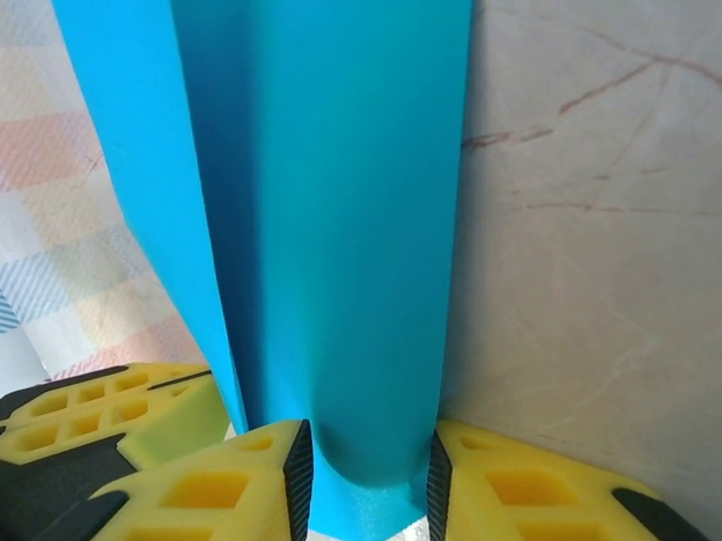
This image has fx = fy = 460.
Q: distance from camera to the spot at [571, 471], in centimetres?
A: 6.7 cm.
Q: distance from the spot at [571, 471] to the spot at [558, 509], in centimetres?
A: 1.1 cm.
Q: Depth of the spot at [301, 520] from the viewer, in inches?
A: 3.4 in.
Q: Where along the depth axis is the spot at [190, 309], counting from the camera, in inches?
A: 4.5 in.
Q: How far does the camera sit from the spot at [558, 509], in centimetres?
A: 5.8 cm.
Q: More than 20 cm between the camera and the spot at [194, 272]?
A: No.
